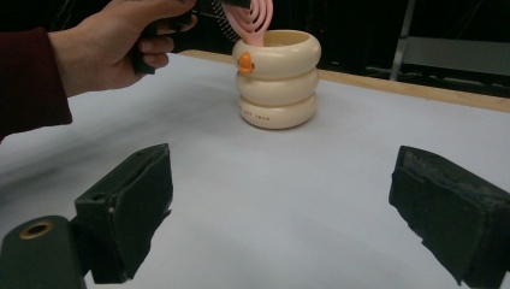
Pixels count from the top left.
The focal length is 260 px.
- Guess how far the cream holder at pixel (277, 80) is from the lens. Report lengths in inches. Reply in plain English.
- From the viewpoint of this photo, the cream holder at pixel (277, 80) is 11.3 inches away.
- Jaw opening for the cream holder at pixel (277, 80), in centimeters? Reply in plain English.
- A grasp on the cream holder at pixel (277, 80) requires a jaw opening of about 9.6 centimeters.
